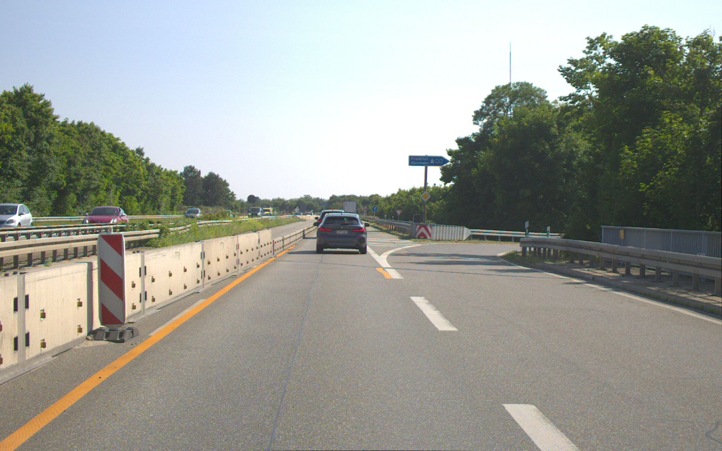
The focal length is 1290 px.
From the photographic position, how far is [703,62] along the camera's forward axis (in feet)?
116

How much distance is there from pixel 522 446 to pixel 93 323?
6966mm

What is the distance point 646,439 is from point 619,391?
7.50 feet

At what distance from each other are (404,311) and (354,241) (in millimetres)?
25227

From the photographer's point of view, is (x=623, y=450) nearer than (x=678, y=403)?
Yes

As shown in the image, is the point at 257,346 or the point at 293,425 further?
the point at 257,346

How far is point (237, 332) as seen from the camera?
15462mm

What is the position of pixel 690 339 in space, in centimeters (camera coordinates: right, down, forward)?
(388, 138, 1504)

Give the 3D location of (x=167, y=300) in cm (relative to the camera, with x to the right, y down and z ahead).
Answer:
(-264, 110, 1787)

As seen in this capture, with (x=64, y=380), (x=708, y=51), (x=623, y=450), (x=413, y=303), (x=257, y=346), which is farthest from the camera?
(x=708, y=51)

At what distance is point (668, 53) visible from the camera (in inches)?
1676

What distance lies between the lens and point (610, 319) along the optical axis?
58.3 feet

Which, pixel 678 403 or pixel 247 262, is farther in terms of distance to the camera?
pixel 247 262

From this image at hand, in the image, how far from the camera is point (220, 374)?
11692 mm

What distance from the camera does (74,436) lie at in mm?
8493

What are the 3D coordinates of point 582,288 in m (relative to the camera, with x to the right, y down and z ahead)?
(4.25, 1.28, 24.50)

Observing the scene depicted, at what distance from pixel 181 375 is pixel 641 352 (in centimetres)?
512

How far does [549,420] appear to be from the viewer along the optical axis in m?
9.30

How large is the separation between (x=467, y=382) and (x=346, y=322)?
5801 millimetres

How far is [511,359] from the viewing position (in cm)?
1303

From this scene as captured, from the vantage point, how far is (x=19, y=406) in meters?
9.73

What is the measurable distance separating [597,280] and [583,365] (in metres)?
15.0

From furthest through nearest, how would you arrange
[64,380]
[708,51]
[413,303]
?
[708,51]
[413,303]
[64,380]
